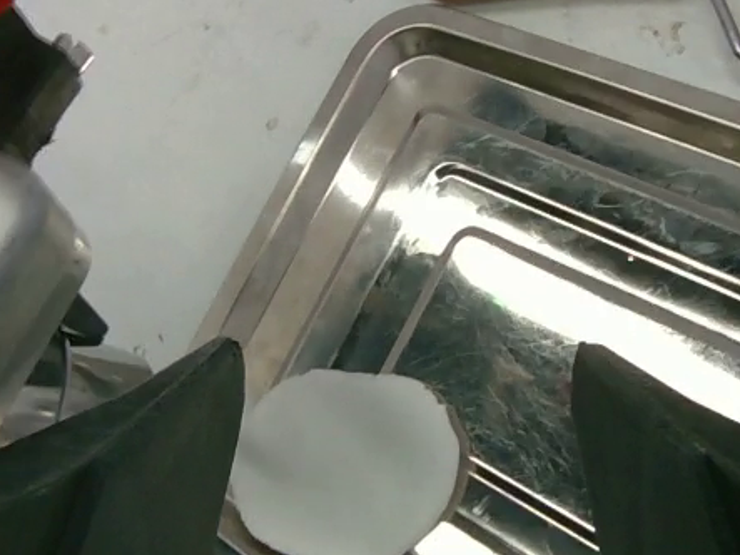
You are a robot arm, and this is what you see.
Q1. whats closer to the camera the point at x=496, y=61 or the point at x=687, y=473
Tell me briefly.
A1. The point at x=687, y=473.

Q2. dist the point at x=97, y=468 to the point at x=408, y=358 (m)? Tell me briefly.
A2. Close to 0.229 metres.

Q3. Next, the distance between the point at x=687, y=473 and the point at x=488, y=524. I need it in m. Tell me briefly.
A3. Just about 0.209 metres.

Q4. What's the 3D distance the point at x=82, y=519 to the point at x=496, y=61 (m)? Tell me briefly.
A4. The distance is about 0.285 metres.

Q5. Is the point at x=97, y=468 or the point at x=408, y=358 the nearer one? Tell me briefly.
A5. The point at x=97, y=468, it seems.

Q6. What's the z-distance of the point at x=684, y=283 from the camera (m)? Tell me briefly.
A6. Approximately 0.269 metres.

